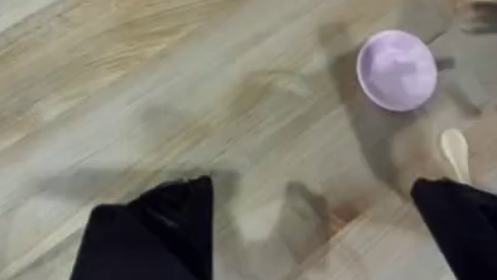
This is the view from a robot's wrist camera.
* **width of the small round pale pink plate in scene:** 3.8in
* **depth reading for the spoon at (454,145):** 19.8in
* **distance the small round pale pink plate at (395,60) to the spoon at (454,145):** 4.6in
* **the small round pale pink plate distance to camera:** 20.1in
